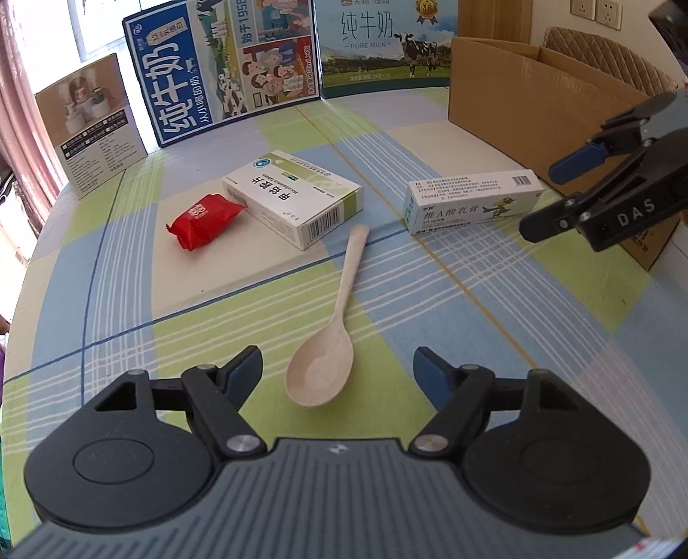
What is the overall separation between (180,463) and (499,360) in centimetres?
17.9

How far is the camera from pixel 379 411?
16.0 centimetres

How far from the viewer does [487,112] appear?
330 millimetres

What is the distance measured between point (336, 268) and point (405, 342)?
7.6cm

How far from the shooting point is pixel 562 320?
0.183 m

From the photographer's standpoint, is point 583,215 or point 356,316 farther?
point 356,316

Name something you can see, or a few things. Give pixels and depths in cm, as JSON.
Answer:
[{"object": "red snack packet", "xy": [204, 222], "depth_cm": 25.0}, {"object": "beige spoon", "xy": [333, 326], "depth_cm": 19.4}, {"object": "long ointment box", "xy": [472, 200], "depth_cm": 22.7}]

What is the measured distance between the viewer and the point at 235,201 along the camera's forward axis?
0.960 ft

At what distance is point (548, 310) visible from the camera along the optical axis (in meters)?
0.191

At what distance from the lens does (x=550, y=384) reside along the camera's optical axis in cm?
7.6

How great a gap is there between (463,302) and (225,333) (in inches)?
6.29

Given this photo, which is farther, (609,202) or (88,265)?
(88,265)

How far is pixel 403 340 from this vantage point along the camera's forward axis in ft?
0.623

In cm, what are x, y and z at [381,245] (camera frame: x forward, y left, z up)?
(24.6, -3.3, 2.1)

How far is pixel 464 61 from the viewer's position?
31.7 cm

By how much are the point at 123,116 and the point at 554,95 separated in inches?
21.11

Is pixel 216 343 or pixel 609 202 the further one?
pixel 216 343

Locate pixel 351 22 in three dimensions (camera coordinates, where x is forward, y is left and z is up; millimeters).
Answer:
(397, -20, 399)
